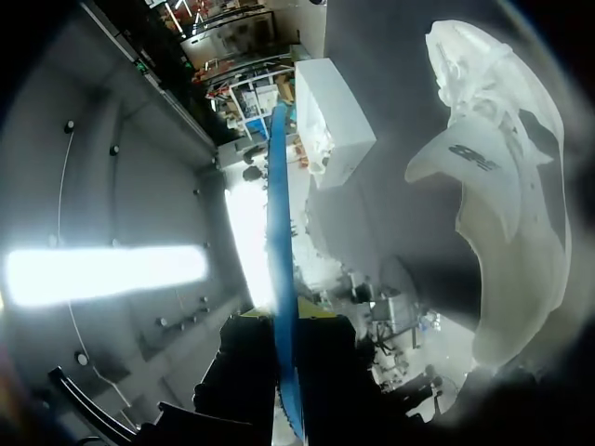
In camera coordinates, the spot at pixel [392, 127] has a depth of 11.4 in.
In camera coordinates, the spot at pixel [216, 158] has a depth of 195.1 in.
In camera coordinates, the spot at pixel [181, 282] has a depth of 109.4 in.
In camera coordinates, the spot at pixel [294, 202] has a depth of 191.9 in.
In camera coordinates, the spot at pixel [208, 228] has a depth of 183.0 in.
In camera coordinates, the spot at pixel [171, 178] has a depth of 128.5 in.
